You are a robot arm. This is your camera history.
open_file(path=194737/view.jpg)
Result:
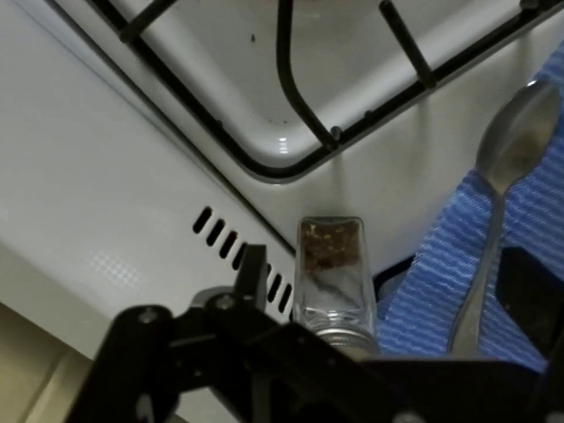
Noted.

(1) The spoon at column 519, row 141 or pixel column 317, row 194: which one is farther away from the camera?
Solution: Pixel column 317, row 194.
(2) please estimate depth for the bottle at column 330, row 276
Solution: 23.4cm.
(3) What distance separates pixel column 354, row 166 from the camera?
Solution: 25.9cm.
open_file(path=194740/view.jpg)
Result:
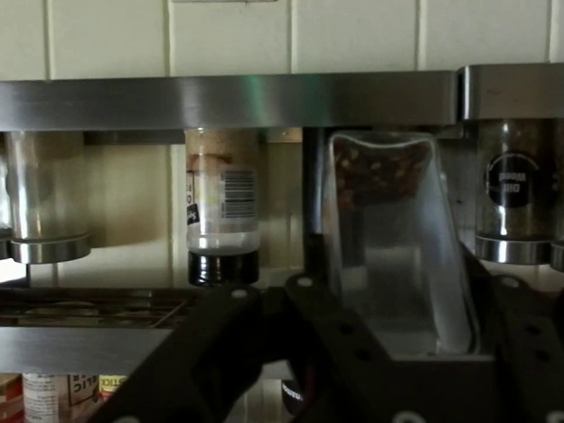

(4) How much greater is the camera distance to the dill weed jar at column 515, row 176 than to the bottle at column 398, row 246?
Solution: 8.5cm.
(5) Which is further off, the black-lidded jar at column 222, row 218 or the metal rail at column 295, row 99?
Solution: The black-lidded jar.
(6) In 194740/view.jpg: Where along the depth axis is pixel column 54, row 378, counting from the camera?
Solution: 25.5cm.
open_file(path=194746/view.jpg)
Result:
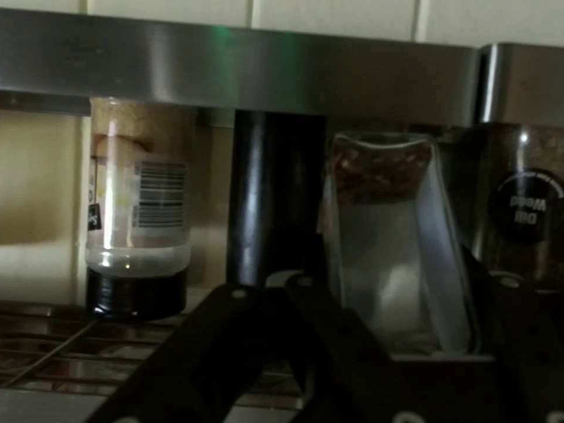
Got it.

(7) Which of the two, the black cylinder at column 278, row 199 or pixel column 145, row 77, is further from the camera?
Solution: The black cylinder at column 278, row 199.
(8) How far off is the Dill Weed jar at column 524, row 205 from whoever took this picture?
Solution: 18.1cm.
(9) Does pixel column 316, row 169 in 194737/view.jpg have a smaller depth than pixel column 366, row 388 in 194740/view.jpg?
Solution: No.
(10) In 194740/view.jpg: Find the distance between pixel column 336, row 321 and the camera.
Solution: 9.8cm.
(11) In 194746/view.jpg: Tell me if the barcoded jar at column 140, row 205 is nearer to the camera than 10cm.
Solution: No.
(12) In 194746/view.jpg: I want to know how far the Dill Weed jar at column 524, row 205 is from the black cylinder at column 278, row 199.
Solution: 10.6cm.
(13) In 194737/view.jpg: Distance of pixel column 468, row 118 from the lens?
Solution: 23.8cm.
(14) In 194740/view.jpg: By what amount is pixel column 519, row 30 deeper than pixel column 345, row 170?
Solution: 11.6cm.
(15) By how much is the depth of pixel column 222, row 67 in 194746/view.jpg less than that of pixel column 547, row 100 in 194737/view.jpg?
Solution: 8.1cm.
